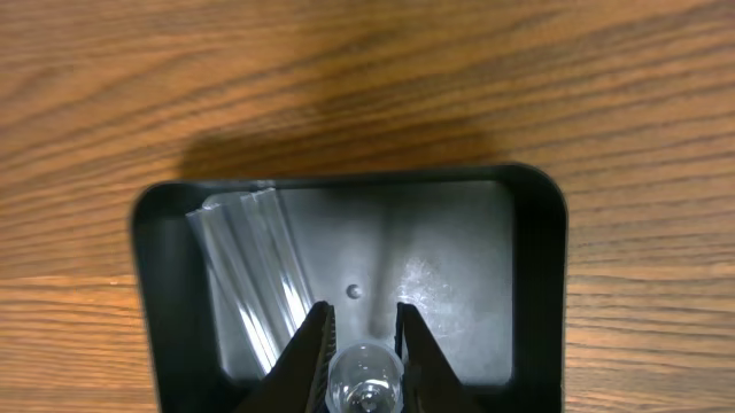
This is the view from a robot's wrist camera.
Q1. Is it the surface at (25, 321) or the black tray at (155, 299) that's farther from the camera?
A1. the surface at (25, 321)

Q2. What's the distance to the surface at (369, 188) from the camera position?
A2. 0.194 m

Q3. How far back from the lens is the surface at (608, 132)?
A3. 0.177 m

